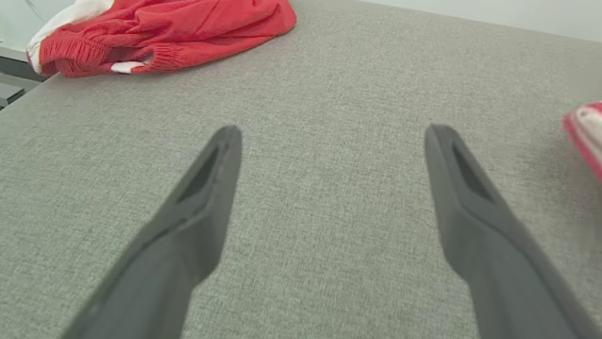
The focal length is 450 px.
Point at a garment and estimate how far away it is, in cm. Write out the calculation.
Position in the image: (161, 24)
Edges: (31, 40), (290, 4)
Span in pixels = √((290 − 31)² + (40 − 4)²) = 261 px
Real span ≈ 20.5 cm
Depth = focal length × real span / span in pixels = 450 × 20.5 / 261 = 35.3 cm
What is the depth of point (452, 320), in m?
0.200
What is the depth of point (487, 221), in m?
0.077
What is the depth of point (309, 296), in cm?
20.5
